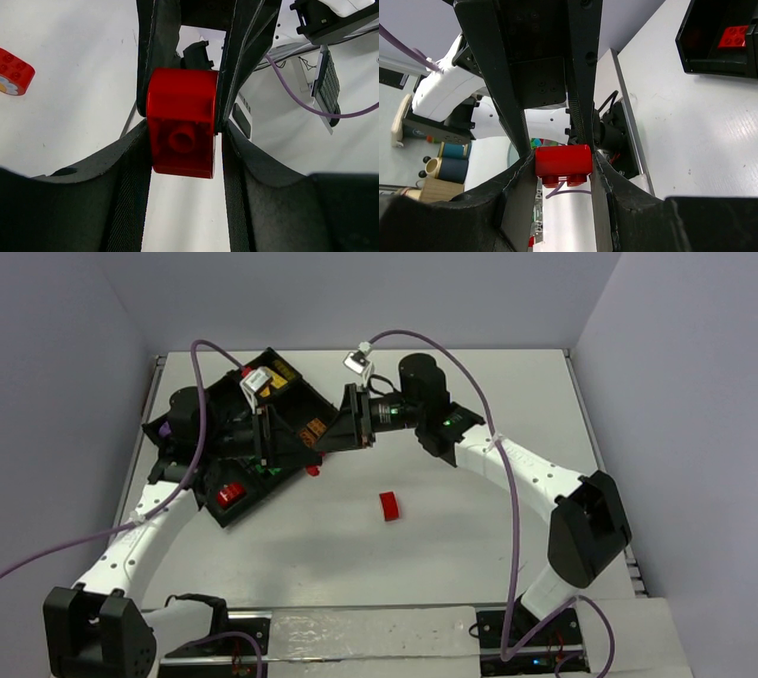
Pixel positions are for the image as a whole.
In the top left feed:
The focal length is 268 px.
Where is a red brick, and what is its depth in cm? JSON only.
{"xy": [183, 130], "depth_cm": 12.1}
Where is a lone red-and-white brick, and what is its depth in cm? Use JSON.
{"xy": [5, 69], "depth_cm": 30.9}
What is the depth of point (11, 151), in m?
0.327
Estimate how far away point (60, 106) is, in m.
0.402
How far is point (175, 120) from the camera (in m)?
0.123
